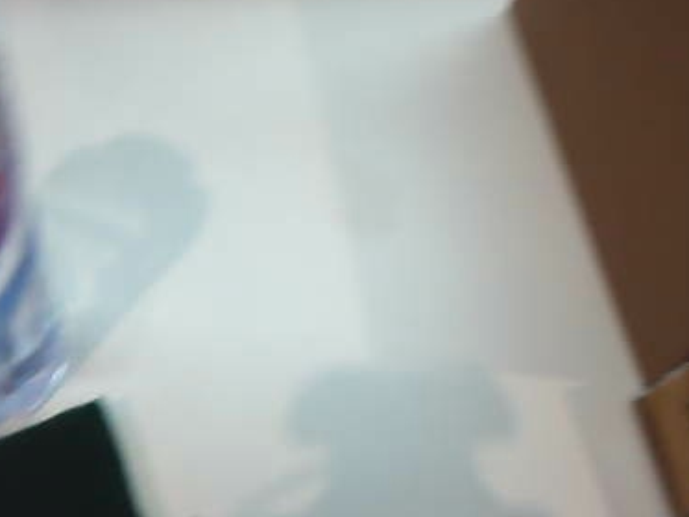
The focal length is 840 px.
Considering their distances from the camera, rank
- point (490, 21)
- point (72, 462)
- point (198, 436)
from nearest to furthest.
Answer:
point (72, 462) < point (198, 436) < point (490, 21)

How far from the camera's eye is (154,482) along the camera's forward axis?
33.8 centimetres

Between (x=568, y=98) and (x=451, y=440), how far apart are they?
7.23 inches

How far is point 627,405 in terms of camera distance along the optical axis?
0.38m

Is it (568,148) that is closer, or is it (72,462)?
(72,462)

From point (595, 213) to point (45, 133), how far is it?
26.2cm

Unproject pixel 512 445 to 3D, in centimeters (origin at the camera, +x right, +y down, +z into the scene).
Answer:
(7.4, 8.2, 36.5)

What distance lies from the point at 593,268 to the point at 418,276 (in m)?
0.09

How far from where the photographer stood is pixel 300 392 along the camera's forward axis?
1.186 ft

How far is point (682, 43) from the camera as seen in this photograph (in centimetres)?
32.1

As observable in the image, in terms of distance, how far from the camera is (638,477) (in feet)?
1.21

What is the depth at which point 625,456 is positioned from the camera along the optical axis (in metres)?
0.37

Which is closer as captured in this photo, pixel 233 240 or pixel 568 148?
pixel 233 240

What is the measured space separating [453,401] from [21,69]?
0.828ft

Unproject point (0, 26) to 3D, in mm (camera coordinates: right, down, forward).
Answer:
(-162, -111, 417)

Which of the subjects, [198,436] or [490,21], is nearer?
[198,436]

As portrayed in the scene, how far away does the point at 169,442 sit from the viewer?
34.5 centimetres

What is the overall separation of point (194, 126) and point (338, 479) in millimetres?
180

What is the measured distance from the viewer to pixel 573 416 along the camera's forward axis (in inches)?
14.80

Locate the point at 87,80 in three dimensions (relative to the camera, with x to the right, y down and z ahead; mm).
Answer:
(-121, -85, 412)

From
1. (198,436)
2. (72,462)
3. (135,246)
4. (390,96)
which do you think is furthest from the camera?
(390,96)

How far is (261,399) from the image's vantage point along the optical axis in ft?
1.17

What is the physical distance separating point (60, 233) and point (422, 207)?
0.537ft
